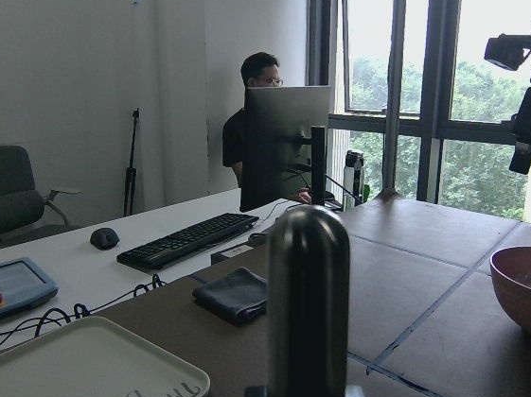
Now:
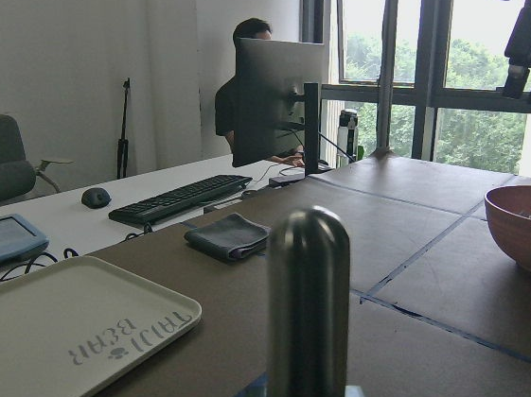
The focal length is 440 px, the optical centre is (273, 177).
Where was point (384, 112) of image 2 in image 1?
[390, 155]
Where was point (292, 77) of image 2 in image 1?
[299, 122]
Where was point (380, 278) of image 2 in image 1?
[386, 344]
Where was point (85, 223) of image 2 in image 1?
[94, 266]
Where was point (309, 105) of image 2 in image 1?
[315, 149]
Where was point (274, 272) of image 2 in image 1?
on the gripper
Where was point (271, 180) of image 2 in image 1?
[277, 219]
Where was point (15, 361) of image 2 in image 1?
out of view
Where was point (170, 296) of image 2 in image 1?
[179, 364]
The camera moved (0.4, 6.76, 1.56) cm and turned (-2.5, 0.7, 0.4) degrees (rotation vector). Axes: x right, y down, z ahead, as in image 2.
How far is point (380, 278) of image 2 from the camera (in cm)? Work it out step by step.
Same point in image 1: (386, 344)
Lens distortion: small
Corrected for the turn = (386, 344) rotated by (2.5, -0.7, -0.4) degrees = (380, 321)
Shift in y = 321 - 278 = 43 px
Pixels from centre = 321 - 177 = 144 px
Depth = (focal length * move down - pixels from centre * move ahead) / shift = (440 * 6.76 - 144 * 1.56) / 43 = (2974.4 - 224.64) / 43 = 2749.76 / 43 = 63.9 cm
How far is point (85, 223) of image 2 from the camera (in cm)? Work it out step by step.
Same point in image 1: (94, 266)
Lens distortion: small
Corrected for the turn = (94, 266) rotated by (2.5, -0.7, -0.4) degrees = (90, 248)
Shift in y = 248 - 223 = 25 px
Pixels from centre = 248 - 177 = 71 px
Depth = (focal length * move down - pixels from centre * move ahead) / shift = (440 * 6.76 - 71 * 1.56) / 25 = (2974.4 - 110.76) / 25 = 2863.64 / 25 = 114.5 cm
